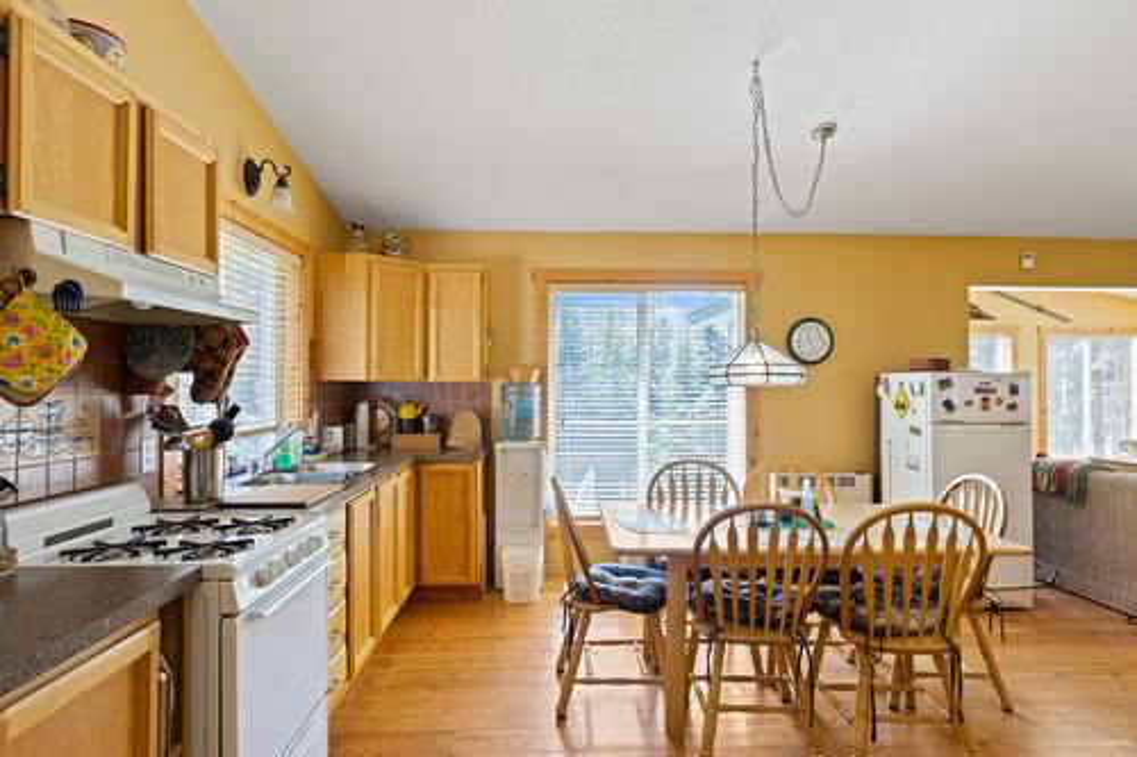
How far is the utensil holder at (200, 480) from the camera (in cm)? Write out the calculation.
Edge pixels: (203, 449), (203, 505)
Physical span: about 19.9 cm
Span in the image = 505 - 449 = 56 px
Focal length: about 600 px
Depth = focal length * physical span / span in the image = 600 * 19.9 / 56 = 213.2 cm
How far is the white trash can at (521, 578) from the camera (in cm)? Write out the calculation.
Edge pixels: (521, 546), (521, 603)
Physical span: about 34.8 cm
Span in the image = 603 - 546 = 57 px
Depth = focal length * physical span / span in the image = 600 * 34.8 / 57 = 366.3 cm
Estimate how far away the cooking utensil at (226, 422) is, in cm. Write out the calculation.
Edge pixels: (211, 435), (241, 410)
Physical span: about 13.9 cm
Span in the image = sqrt((241 - 211)^2 + (435 - 410)^2) = 39 px
Depth = focal length * physical span / span in the image = 600 * 13.9 / 39 = 213.8 cm
